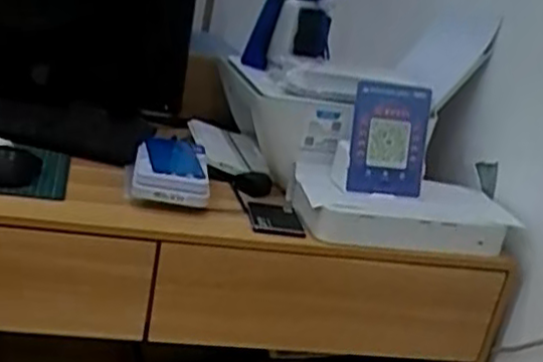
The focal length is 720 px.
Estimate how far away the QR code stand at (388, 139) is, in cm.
95.4
